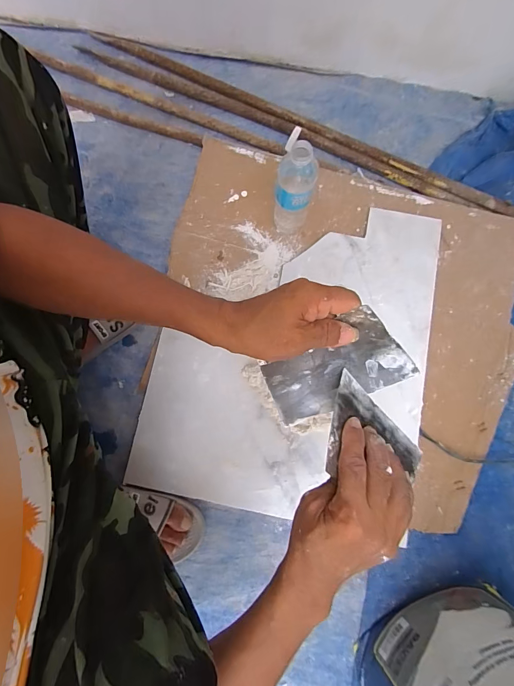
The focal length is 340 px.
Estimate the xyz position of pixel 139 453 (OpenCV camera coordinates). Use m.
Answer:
(-0.208, 0.194, 0.595)

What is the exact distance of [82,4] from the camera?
77.4 centimetres

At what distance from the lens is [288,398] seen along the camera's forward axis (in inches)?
14.11

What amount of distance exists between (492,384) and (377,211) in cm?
39.2

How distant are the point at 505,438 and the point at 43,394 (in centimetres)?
73.5

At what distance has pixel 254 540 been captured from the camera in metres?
0.578

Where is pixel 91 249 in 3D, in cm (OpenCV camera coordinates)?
(-14.8, -8.3, 30.1)

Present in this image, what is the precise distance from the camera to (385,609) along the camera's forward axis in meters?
0.559

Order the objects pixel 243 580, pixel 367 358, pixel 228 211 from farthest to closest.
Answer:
pixel 228 211
pixel 243 580
pixel 367 358

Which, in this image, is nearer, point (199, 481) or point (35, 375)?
point (35, 375)

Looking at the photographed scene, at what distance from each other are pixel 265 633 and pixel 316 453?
0.315m

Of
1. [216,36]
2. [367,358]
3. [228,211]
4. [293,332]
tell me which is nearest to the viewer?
[293,332]

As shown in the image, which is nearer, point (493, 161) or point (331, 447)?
point (331, 447)

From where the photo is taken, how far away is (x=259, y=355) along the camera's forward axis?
11.76 inches

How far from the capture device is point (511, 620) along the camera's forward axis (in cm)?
44.7

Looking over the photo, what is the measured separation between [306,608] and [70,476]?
0.779 feet

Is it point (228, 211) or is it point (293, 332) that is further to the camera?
point (228, 211)

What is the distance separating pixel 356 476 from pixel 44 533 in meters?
0.240

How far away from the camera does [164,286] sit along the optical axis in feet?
0.999

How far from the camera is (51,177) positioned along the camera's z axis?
372 millimetres

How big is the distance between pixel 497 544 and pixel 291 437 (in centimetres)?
38.7

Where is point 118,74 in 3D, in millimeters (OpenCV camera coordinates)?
(-329, -634, 801)

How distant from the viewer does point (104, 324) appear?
59.3 centimetres
